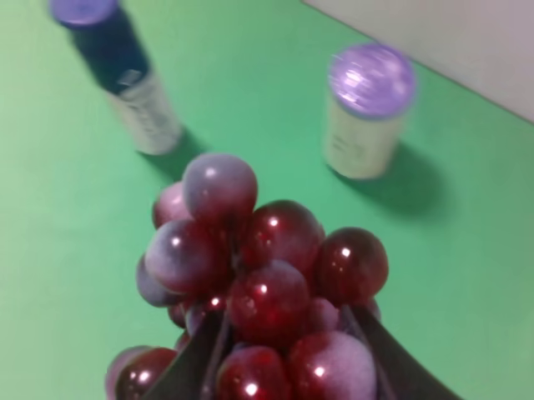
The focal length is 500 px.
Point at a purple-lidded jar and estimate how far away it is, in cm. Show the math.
Pixel: (371, 78)
Edge pixels: (329, 109), (405, 113)
Span in the image = √((405 − 329)² + (113 − 109)²) = 76 px
True span ≈ 5.6 cm
Distance = focal length × true span / span in the image = 500 × 5.6 / 76 = 36.8 cm
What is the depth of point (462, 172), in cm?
46.0
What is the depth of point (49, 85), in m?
0.507
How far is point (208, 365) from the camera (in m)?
0.090
